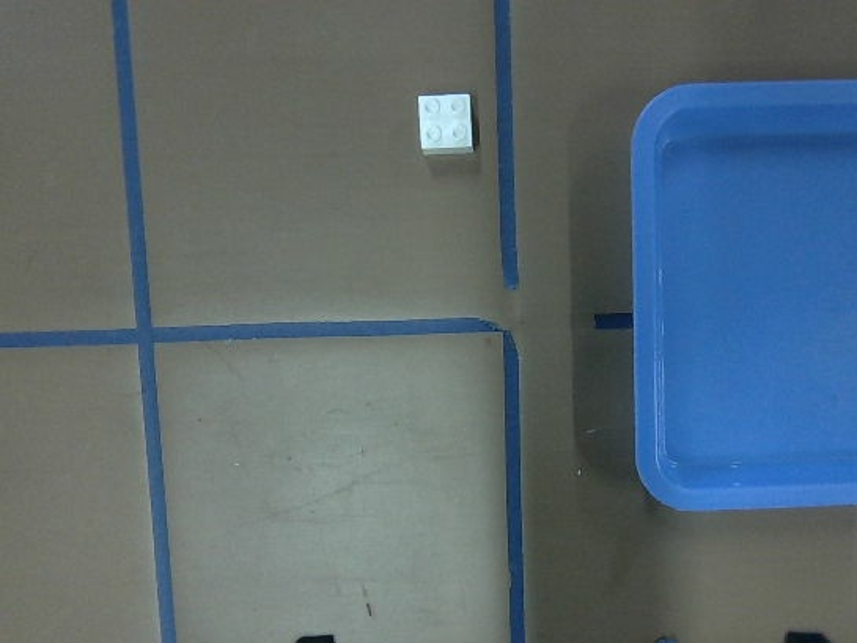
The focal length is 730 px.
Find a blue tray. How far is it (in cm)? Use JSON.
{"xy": [820, 220], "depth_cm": 48.2}
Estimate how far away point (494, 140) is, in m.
0.473
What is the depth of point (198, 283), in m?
0.478
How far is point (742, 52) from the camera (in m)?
0.469
